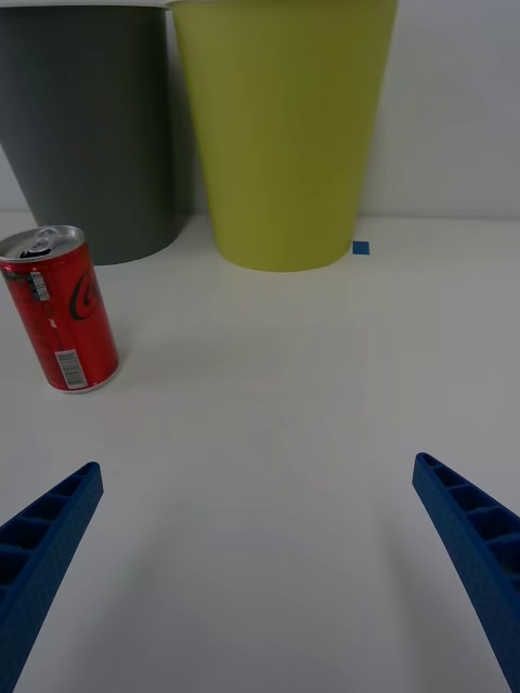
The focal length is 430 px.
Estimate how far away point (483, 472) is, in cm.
23.5
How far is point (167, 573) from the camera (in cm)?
19.6
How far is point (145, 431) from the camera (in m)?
0.268
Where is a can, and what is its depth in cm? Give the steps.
Location: (60, 309)
Edge pixels: (35, 229), (82, 391)
Span in pixels = sqrt((82 - 35)^2 + (391 - 229)^2) = 169 px
Actual span: about 11.0 cm
Depth = focal length * actual span / span in pixels = 430 * 11.0 / 169 = 28.0 cm
